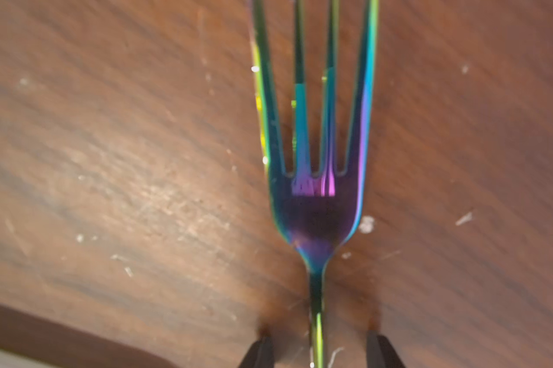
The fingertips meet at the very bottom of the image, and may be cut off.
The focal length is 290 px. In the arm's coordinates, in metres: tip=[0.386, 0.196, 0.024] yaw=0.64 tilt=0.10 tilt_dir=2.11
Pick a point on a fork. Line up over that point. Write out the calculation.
Fork: at (315, 215)
Spot straight below the gripper: (309, 349)
Error right in the picture ≈ 0.001 m
Error up in the picture ≈ 0.049 m
Picture right, in the arm's axes = (cos(yaw), sin(yaw)) = (cos(0.64), sin(0.64)) = (0.802, 0.597)
Picture up, in the arm's axes = (-sin(yaw), cos(yaw)) = (-0.597, 0.802)
Move = error right × picture right + error up × picture up = 0.001 × (0.802, 0.597) + 0.049 × (-0.597, 0.802) = (-0.028, 0.040) m
Goal = tip + move = (0.386, 0.196) + (-0.028, 0.040) = (0.358, 0.236) m
Distance to move = √((-0.028)² + 0.040²) = 0.049 m
Lined up already (within 0.02 m)? 0.049 ≥ 0.02, so no
